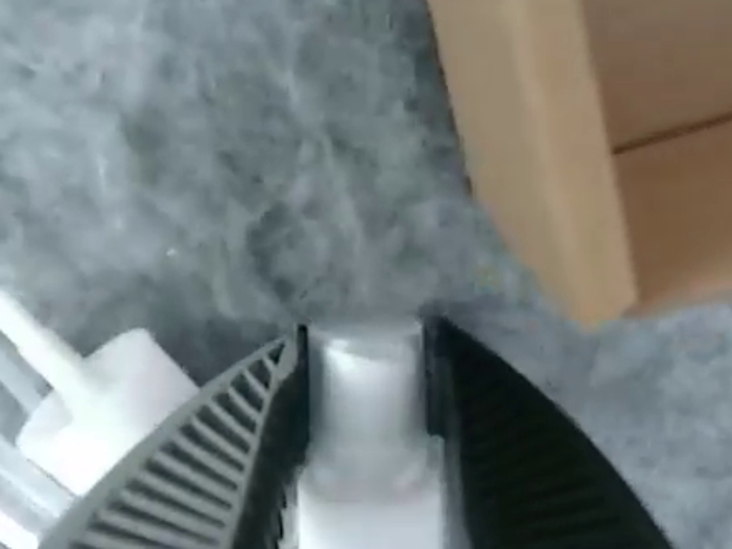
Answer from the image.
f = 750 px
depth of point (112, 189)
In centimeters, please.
10.9 centimeters
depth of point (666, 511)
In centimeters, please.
12.4 centimeters
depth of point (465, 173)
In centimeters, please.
10.7 centimeters
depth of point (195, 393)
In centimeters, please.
10.7 centimeters
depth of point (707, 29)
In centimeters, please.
10.2 centimeters
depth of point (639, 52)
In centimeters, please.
10.3 centimeters
